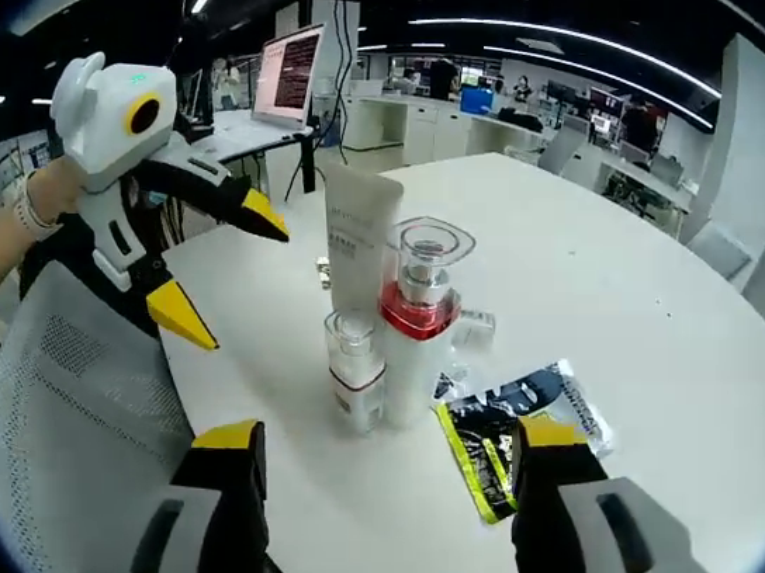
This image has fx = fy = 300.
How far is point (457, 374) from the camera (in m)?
0.271
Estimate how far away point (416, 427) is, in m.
0.230
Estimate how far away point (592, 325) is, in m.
0.329
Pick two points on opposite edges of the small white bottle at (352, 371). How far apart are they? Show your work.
Physical size ≈ 3.3 cm
Opposite edges: (330, 374), (384, 368)
Size in the image = √((384 − 330)² + (374 − 368)²) = 54 px
